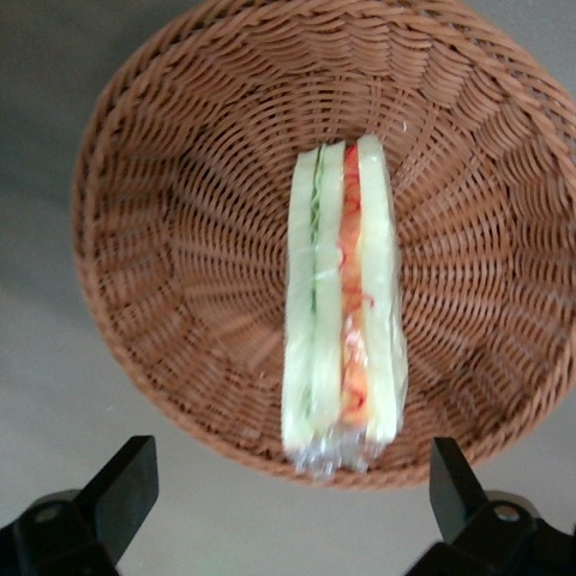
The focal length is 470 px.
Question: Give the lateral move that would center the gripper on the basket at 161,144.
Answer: left 8.4 cm

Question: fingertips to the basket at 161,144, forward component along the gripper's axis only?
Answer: 12.1 cm

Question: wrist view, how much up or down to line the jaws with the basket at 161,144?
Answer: up 11.9 cm

